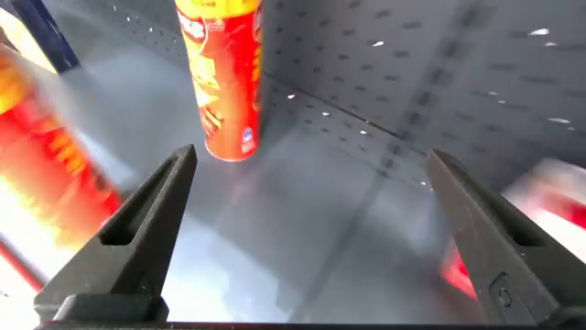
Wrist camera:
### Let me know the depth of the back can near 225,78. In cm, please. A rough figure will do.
It's 27 cm away.

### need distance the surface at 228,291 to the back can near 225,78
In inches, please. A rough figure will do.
Approximately 8 in.

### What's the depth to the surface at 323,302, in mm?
Depth: 278 mm.

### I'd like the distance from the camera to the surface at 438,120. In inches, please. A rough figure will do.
11 in or so.

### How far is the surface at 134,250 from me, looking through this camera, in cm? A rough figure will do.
The camera is 7 cm from the surface at 134,250.

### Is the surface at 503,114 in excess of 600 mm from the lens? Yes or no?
No.

